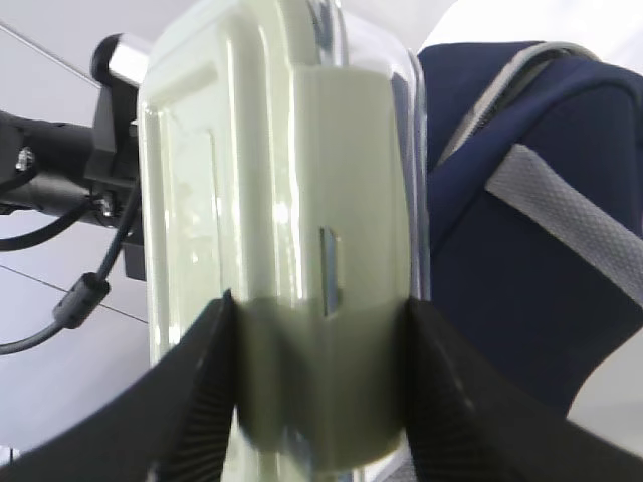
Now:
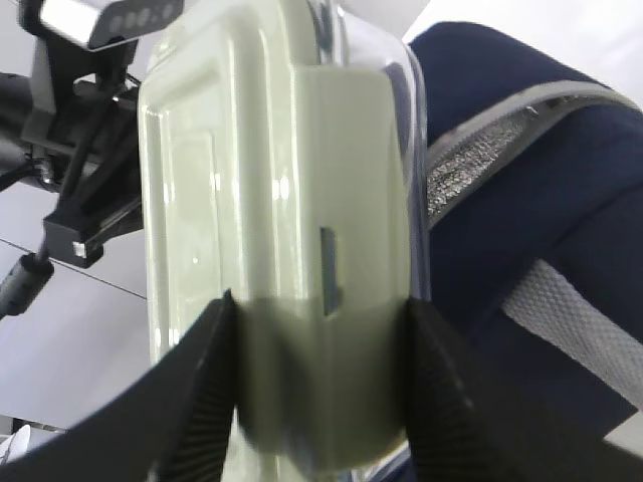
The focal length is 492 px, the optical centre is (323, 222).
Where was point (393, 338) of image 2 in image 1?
on the gripper
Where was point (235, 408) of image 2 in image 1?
on the gripper
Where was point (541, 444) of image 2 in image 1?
on the gripper
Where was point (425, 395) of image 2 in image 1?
on the gripper
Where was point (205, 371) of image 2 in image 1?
on the gripper
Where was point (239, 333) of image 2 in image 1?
on the gripper
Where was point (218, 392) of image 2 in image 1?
on the gripper
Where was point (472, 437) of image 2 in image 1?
on the gripper
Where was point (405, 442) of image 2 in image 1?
moved
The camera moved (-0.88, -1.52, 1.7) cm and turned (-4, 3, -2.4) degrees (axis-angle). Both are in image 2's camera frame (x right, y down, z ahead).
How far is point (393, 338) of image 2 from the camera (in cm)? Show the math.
In image 1: it moves with the camera, so can't triangulate
Depth ≈ 10.3 cm
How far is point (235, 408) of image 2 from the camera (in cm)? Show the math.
In image 1: it moves with the camera, so can't triangulate
Depth ≈ 10.6 cm
